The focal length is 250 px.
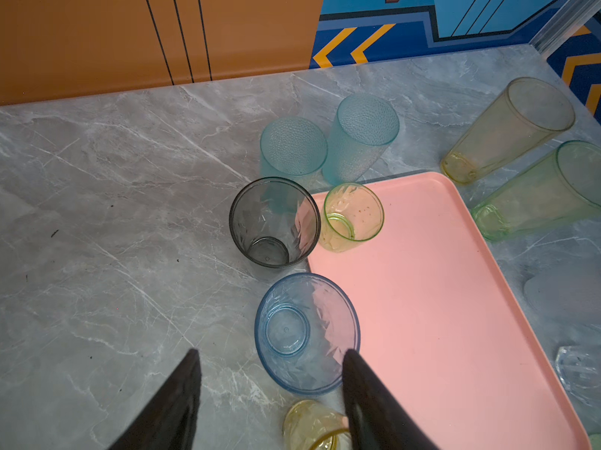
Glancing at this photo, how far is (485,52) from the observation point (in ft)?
1.998

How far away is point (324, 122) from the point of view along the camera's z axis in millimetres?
460

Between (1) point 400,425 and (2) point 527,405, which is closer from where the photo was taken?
(1) point 400,425

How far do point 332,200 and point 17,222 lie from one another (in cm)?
43.0

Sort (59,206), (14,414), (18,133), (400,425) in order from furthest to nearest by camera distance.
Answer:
(18,133), (59,206), (14,414), (400,425)

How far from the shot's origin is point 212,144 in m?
0.402

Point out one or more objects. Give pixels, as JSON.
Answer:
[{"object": "bluish glass", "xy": [306, 331]}, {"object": "grey glass", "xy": [274, 221]}]

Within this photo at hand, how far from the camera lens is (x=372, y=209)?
33.4 cm

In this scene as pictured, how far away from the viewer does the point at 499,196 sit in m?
0.383

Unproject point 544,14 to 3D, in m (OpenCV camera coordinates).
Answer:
(0.538, -0.442, 0.622)

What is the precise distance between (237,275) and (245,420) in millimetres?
155

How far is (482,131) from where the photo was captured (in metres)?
0.378

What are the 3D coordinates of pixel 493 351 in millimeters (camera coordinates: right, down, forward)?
(249, 155, 365)

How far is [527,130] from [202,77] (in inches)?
19.90

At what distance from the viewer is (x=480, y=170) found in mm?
416

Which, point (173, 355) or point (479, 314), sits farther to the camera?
point (479, 314)

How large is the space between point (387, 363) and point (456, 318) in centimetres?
11.8

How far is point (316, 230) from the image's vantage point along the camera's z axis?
0.763 ft
